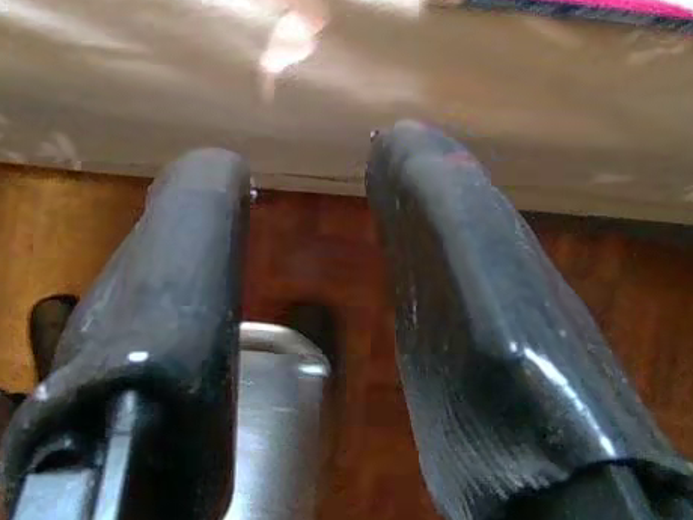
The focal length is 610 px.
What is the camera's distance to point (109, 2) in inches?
11.38

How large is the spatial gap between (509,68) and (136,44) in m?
0.198

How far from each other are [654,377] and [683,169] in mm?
563

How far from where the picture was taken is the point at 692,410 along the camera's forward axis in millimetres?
853

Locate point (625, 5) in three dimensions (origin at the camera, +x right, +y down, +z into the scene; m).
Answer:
(0.136, -0.125, 0.297)

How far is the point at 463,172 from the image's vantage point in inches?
2.97

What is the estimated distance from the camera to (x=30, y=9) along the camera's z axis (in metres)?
0.291

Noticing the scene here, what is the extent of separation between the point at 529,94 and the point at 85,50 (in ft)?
0.796

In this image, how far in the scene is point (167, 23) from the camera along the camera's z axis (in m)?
0.298

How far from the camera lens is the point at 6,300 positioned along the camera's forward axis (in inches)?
28.24

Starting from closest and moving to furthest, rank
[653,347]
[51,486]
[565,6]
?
1. [51,486]
2. [565,6]
3. [653,347]

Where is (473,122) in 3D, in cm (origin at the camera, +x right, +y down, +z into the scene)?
(7.1, -7.7, 34.1)

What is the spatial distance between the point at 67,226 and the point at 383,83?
54.5cm

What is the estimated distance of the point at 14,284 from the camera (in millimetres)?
716

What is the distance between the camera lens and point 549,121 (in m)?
0.340

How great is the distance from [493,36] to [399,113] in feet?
0.210

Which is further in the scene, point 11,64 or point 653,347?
point 653,347

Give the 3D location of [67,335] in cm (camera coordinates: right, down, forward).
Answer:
(-3.2, 0.9, 6.6)

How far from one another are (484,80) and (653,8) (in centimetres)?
8.5

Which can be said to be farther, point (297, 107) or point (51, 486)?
point (297, 107)

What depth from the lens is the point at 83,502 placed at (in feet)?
0.201

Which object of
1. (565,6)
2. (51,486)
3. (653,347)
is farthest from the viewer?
(653,347)
